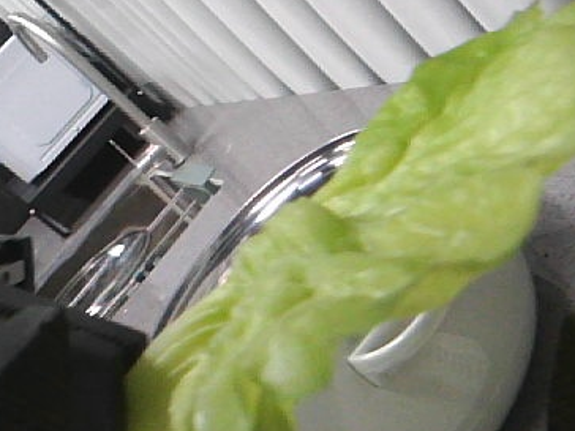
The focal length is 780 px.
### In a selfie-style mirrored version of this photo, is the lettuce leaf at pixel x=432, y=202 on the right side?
no

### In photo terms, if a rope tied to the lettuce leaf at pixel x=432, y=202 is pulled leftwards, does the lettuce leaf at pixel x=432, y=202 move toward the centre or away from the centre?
toward the centre

